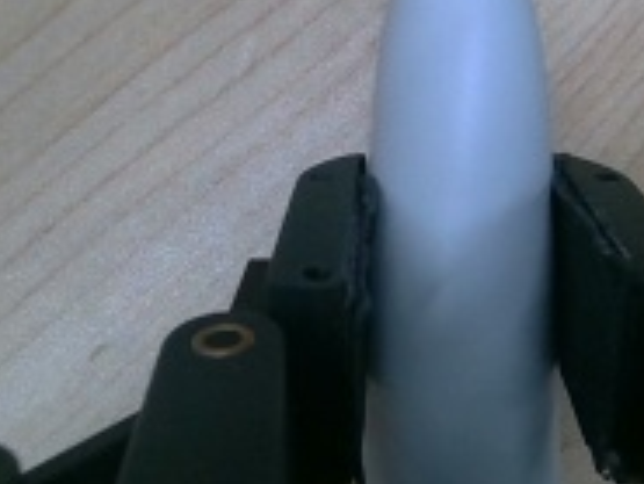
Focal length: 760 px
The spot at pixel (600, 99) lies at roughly 0.11 m from the camera.
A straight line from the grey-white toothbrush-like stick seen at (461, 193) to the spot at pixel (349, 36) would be 0.04 m long.
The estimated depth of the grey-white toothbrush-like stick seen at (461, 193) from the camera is 0.09 m.
